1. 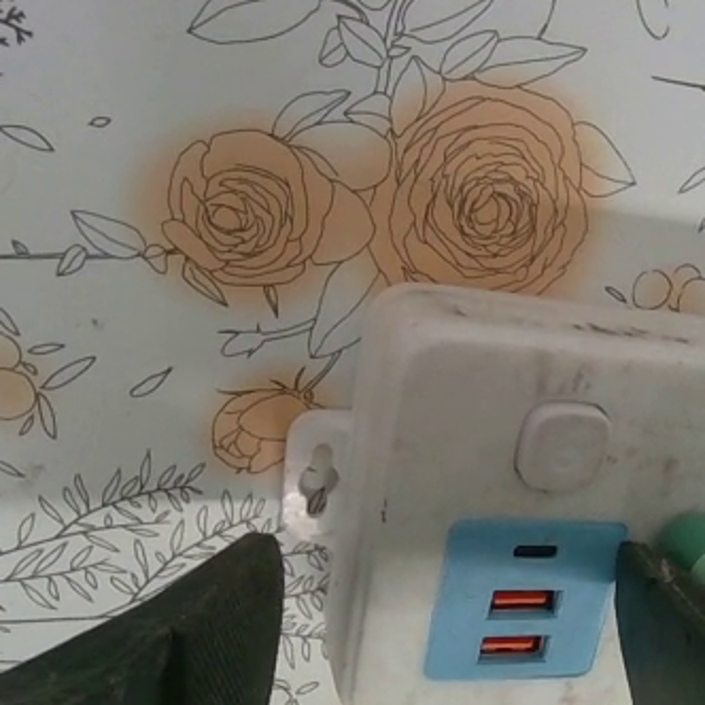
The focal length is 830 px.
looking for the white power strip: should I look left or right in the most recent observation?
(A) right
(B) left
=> (A)
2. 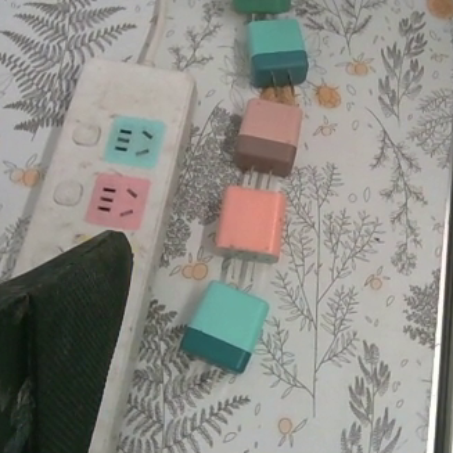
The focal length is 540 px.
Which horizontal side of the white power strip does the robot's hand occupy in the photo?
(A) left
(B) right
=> (B)
